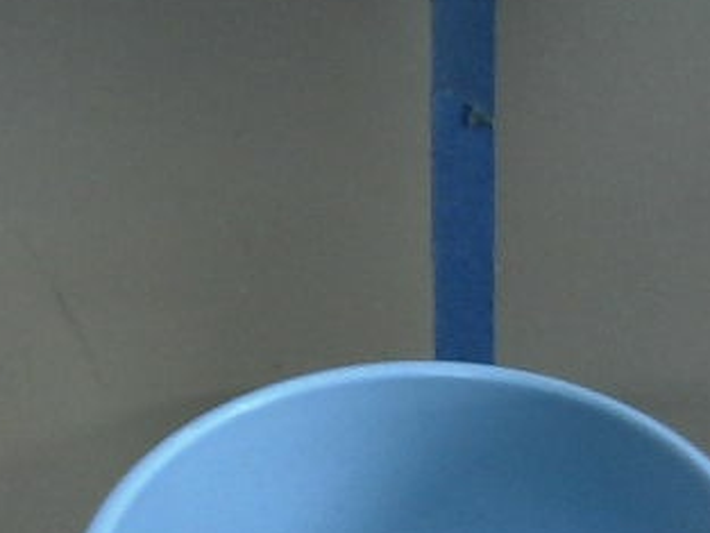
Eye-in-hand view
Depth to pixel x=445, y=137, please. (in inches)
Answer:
6.6 in.
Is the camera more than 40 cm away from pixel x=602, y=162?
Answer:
No.
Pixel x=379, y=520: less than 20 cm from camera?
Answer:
Yes.
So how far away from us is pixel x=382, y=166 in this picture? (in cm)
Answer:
16.8 cm.
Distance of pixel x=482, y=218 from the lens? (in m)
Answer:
0.171 m.
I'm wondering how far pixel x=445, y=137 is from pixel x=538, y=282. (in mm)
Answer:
29 mm.
